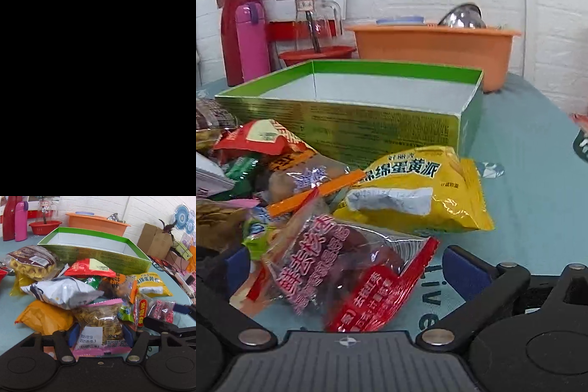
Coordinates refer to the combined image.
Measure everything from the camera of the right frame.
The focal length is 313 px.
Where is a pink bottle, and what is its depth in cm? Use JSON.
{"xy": [252, 40], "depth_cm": 59.9}
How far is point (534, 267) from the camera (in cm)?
16.6
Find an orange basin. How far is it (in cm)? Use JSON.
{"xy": [434, 44], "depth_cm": 47.1}
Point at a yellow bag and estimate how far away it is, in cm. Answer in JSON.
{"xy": [414, 187], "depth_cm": 18.0}
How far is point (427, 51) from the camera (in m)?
0.483
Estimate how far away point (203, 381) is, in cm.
4.0
